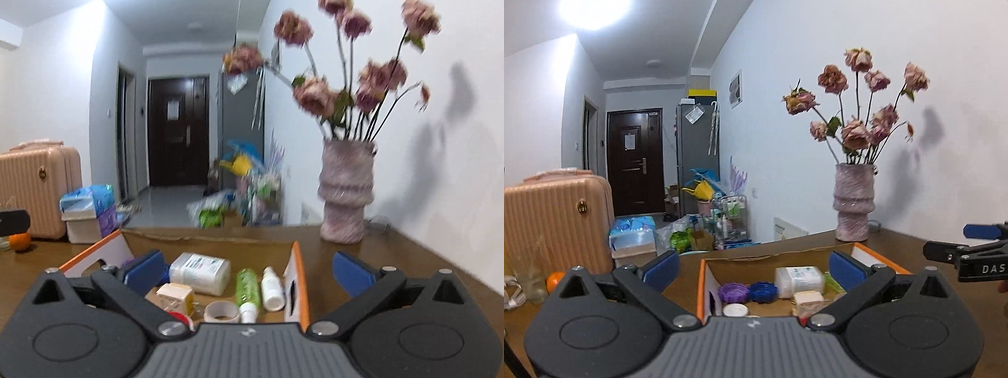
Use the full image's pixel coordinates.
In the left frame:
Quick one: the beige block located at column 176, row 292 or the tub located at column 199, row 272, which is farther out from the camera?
The tub.
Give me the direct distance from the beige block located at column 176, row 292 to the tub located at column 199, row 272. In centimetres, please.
Approx. 6.2cm.
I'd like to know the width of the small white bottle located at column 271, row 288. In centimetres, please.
Approx. 3.2cm.
